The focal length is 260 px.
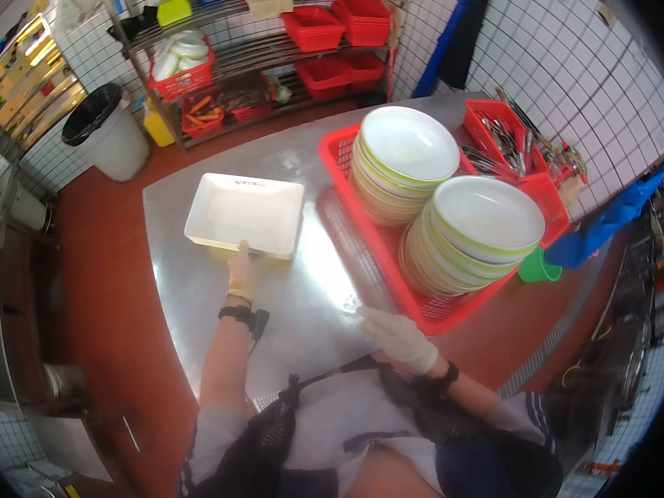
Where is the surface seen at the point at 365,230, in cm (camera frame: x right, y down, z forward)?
(7.4, -4.2, 56.7)

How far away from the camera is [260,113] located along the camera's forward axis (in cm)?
160.6

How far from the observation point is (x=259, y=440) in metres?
0.228

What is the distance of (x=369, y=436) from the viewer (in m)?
0.236

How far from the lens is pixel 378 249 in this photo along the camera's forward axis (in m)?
0.548

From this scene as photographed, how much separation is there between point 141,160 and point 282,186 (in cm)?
150.8

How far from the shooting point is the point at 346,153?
0.709 m

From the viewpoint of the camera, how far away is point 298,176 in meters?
0.766

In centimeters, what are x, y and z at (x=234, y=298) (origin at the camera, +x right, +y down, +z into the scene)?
(-19.8, 10.4, 49.2)

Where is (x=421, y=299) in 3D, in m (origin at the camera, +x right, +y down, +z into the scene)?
(0.267, 0.151, 0.718)

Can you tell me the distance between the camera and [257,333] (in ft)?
1.651

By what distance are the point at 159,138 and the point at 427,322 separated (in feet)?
6.370

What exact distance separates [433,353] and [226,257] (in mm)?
497

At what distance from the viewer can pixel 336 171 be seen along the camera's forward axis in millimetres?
600

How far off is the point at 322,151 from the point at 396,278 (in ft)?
1.161

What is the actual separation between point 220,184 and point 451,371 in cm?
69.9

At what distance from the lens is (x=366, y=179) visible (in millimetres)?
581
